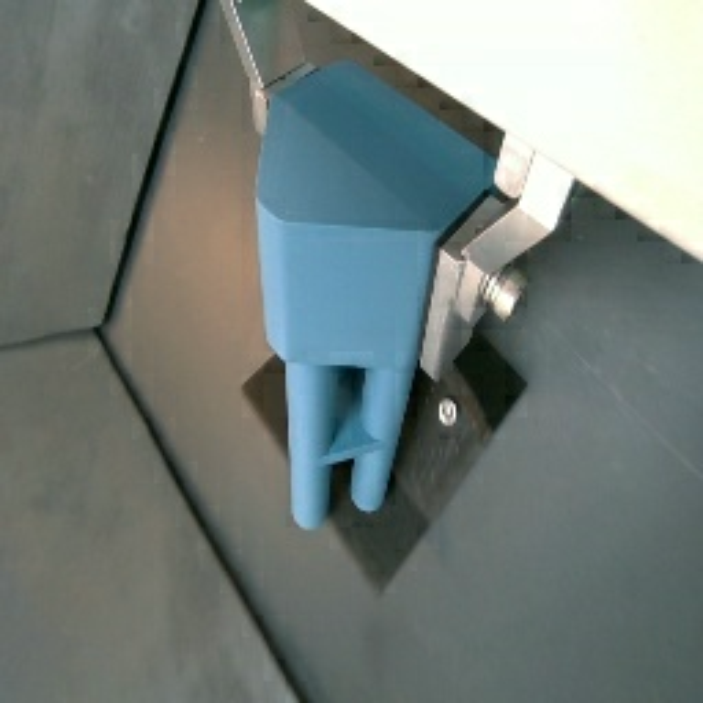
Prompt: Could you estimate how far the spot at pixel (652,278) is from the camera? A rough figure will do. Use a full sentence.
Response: The spot at pixel (652,278) lies at roughly 0.18 m from the camera.

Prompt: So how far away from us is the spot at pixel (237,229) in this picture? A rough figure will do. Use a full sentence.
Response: Seen from the camera, the spot at pixel (237,229) lies at a depth of 0.30 m.

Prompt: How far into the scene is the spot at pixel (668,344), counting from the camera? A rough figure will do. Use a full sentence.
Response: In camera coordinates, the spot at pixel (668,344) has a depth of 0.18 m.

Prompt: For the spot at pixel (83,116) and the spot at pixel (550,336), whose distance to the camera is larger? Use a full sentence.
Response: Of the spot at pixel (83,116) and the spot at pixel (550,336), the one with the larger depth is the spot at pixel (83,116).

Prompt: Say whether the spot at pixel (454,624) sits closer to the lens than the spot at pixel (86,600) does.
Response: yes

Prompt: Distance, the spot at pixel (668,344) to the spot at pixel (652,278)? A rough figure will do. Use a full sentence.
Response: The distance from the spot at pixel (668,344) to the spot at pixel (652,278) is 0.02 m.

